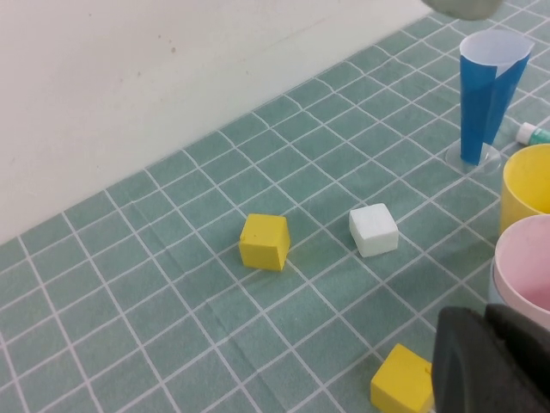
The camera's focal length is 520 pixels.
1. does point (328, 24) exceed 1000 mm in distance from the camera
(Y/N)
N
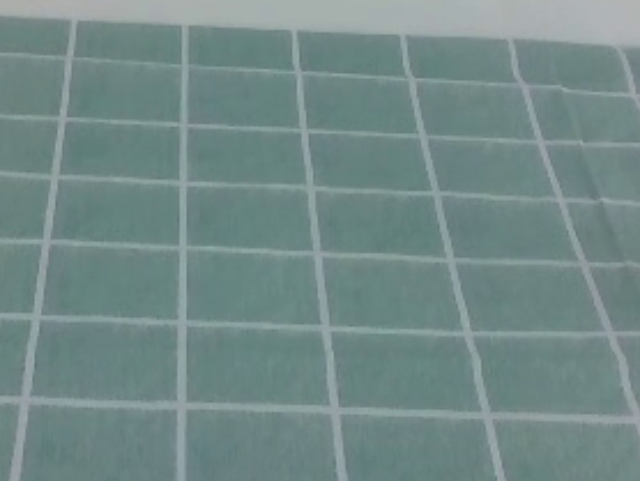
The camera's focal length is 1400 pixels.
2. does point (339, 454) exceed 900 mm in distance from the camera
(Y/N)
N
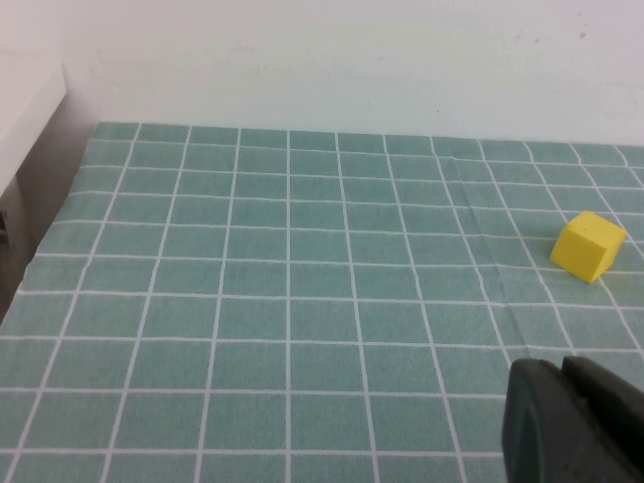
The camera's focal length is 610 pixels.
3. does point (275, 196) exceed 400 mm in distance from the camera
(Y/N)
Y
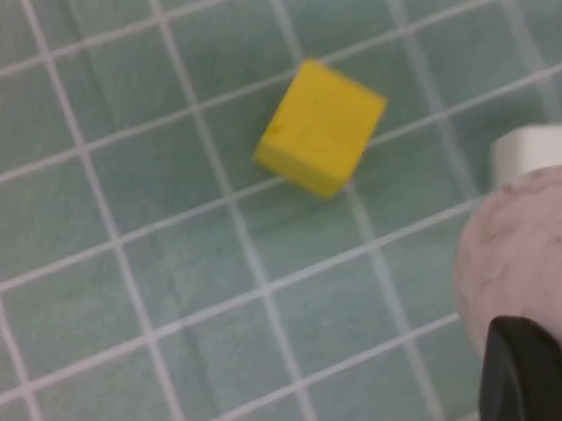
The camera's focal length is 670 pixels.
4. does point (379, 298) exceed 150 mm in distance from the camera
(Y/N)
Y
